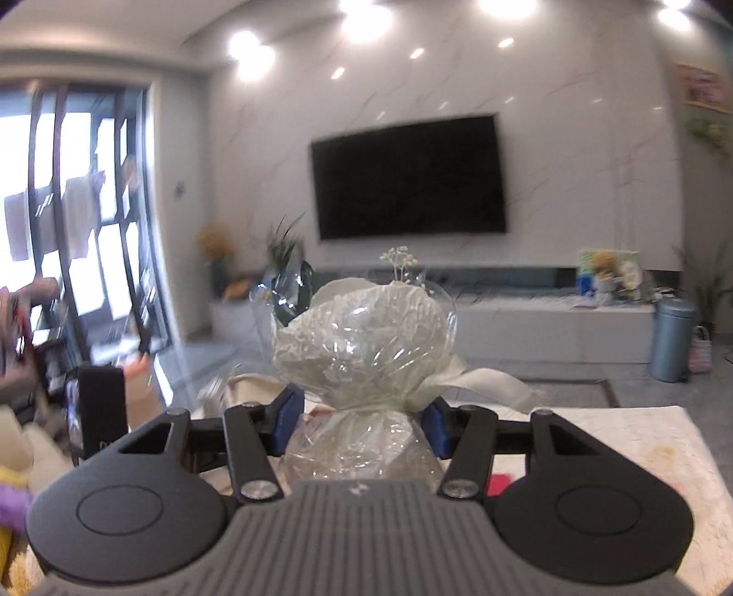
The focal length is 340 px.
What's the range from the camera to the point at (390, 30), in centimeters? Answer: 167.0 centimeters
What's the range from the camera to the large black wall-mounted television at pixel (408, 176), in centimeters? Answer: 185.2 centimeters
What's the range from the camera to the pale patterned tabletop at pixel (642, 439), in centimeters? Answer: 47.2 centimeters
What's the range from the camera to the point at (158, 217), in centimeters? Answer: 217.5 centimeters
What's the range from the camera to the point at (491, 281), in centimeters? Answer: 192.6 centimeters
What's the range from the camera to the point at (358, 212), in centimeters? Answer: 204.3 centimeters
